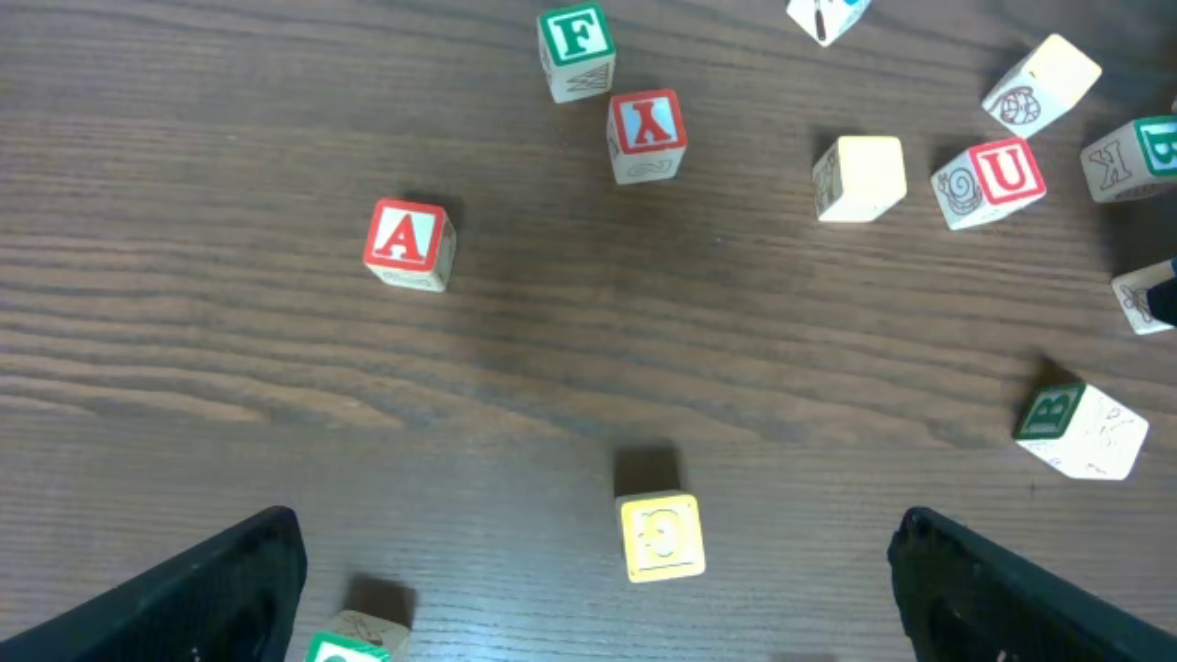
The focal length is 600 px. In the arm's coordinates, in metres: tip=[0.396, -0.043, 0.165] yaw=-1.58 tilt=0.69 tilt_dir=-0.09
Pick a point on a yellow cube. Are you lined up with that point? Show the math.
Yellow cube: at (661, 536)
Going straight down, the gripper lands at: (562, 498)
Gap right in the image ≈ 0.038 m
Gap up in the image ≈ -0.013 m
Image right, in the arm's axes = (cos(yaw), sin(yaw)) = (cos(-1.58), sin(-1.58)) = (-0.009, -1.000)
Image up, in the arm's axes = (-sin(yaw), cos(yaw)) = (1.000, -0.009)
Move = gap right × image right + gap up × image up = 0.038 × (-0.009, -1.000) + (-0.013) × (1.000, -0.009) = (-0.013, -0.038) m
Goal = tip + move = (0.396, -0.043) + (-0.013, -0.038) = (0.383, -0.081) m
Length of the move = √((-0.013)² + (-0.038)²) = 0.040 m
Lined up (within 0.02 m)? 0.040 ≥ 0.02, so no
